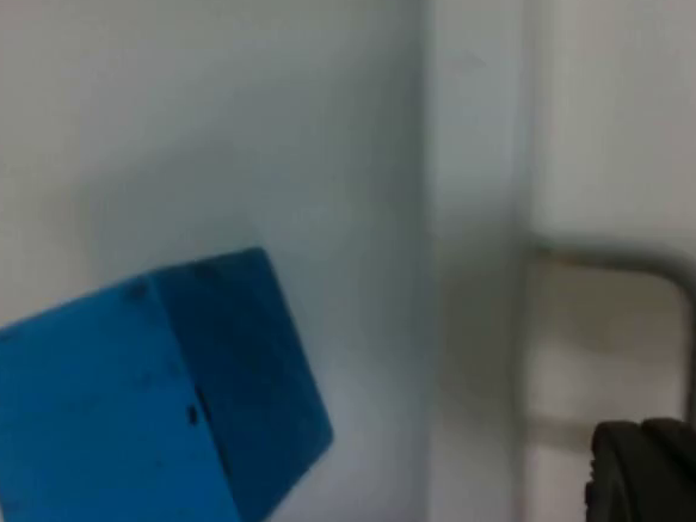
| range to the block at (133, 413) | 13.3 cm. |
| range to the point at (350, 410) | 17.7 cm. |
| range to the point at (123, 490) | 13.4 cm. |
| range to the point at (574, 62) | 14.9 cm. |
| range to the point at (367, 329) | 17.3 cm. |
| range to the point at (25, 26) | 20.8 cm. |
